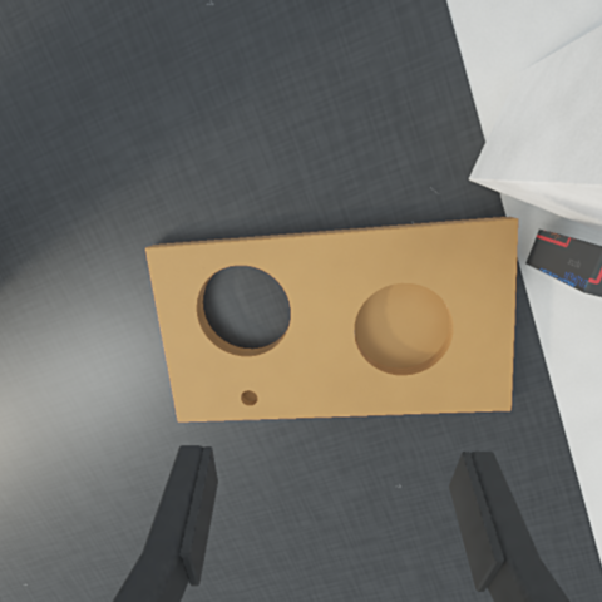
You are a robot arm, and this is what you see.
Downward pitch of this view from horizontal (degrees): 73
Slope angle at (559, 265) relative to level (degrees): 90
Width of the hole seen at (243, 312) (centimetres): 4.7
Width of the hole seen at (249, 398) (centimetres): 0.9
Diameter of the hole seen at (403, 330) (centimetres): 4.7
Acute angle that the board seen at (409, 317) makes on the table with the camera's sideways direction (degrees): 5
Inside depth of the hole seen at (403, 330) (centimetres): 0.9
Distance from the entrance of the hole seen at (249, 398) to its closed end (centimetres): 0.5
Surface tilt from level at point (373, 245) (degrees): 0
